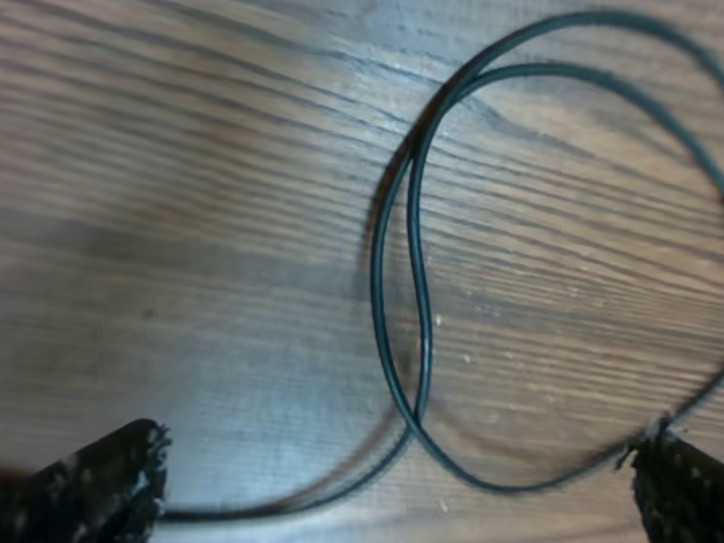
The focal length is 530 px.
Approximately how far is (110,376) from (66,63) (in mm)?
97

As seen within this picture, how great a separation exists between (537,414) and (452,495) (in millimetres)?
48

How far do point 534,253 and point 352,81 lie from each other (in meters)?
0.089

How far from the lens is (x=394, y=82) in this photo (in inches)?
6.66

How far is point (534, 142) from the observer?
0.180 meters

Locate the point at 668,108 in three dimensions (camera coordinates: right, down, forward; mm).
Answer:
(113, -60, 183)

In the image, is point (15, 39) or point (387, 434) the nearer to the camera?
point (15, 39)

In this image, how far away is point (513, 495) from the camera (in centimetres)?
21.5

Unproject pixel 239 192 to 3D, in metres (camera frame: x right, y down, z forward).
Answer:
(-0.039, -0.025, 0.172)

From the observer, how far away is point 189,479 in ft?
0.634

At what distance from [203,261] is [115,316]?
0.033 meters

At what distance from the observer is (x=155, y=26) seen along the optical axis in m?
0.157

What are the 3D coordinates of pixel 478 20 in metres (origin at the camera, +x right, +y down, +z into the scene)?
(0.038, -0.082, 0.168)

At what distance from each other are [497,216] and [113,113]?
127mm

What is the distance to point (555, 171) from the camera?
183mm

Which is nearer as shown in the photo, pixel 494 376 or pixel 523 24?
pixel 523 24

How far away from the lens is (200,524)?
7.81 inches

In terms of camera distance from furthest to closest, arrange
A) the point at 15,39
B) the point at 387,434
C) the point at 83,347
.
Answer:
the point at 387,434
the point at 83,347
the point at 15,39

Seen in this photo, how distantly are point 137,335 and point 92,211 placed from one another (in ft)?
0.138

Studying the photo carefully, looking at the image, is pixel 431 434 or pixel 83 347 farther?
pixel 431 434

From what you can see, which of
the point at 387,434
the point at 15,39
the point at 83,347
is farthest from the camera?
the point at 387,434

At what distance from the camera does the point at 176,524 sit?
0.647 ft

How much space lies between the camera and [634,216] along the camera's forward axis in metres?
0.192
